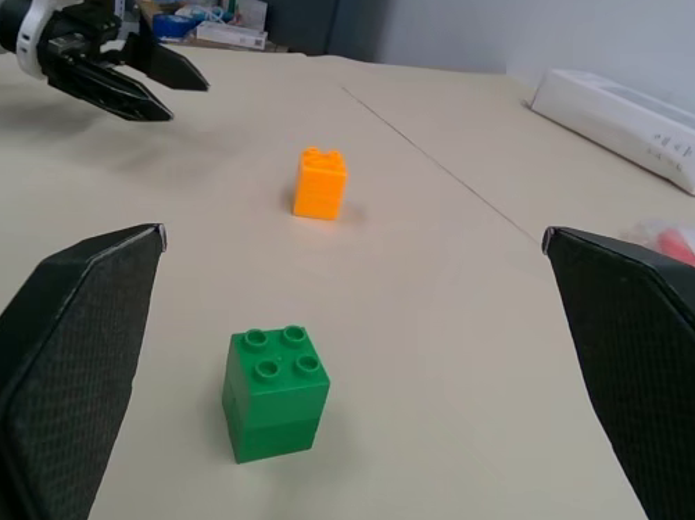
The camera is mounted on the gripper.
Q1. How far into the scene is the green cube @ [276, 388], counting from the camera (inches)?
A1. From the lens, the green cube @ [276, 388] is about 7.6 in away.

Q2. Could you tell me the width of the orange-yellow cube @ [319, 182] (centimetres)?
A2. The width of the orange-yellow cube @ [319, 182] is 3.3 cm.

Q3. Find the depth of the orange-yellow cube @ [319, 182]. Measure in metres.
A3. The orange-yellow cube @ [319, 182] has a depth from the camera of 0.366 m.

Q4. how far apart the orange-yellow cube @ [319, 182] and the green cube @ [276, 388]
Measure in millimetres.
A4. From the orange-yellow cube @ [319, 182] to the green cube @ [276, 388] it is 190 mm.

